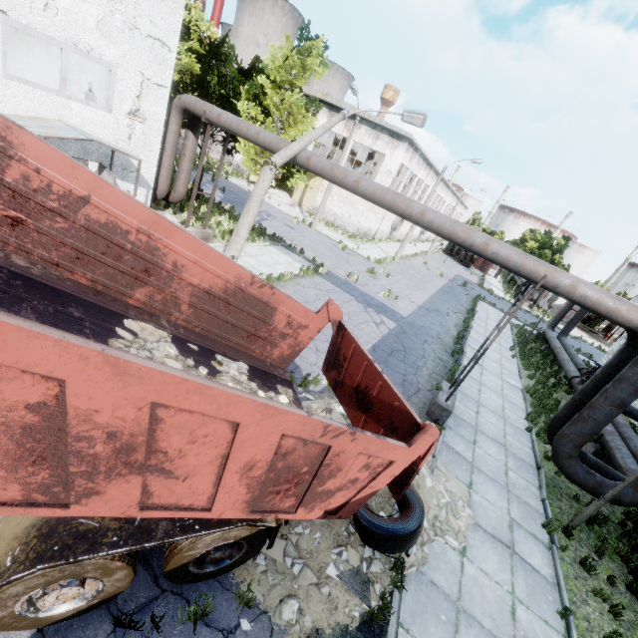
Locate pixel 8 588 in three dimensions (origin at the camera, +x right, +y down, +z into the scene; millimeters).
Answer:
(-2743, 2382, 2818)

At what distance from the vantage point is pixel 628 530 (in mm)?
8734

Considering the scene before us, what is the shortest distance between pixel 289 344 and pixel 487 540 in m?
5.99

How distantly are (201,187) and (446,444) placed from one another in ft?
77.9

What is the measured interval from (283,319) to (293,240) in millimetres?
16611

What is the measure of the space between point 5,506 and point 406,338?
1418 centimetres

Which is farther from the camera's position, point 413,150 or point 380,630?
point 413,150

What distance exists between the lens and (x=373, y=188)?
9.41 meters

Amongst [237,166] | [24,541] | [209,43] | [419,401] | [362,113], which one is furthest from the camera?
[237,166]

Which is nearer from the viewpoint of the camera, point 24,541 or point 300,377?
point 24,541

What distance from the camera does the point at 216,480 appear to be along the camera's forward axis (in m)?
2.82

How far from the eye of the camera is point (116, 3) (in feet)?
29.6

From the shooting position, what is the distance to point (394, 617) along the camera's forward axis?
15.5 ft

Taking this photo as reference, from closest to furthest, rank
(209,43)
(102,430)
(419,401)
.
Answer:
1. (102,430)
2. (419,401)
3. (209,43)

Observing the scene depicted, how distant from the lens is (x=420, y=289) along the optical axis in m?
24.7

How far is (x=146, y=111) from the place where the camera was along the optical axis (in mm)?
11133

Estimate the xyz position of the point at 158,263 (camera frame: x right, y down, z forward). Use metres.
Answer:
(-2.27, -0.78, 4.50)

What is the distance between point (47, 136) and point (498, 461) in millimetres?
15237

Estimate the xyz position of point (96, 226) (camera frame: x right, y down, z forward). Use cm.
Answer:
(-277, -115, 397)

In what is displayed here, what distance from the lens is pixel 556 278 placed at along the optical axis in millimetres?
7785

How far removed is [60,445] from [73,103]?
464 inches

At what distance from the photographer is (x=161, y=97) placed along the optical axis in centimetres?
1130

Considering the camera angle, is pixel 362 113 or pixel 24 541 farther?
pixel 362 113
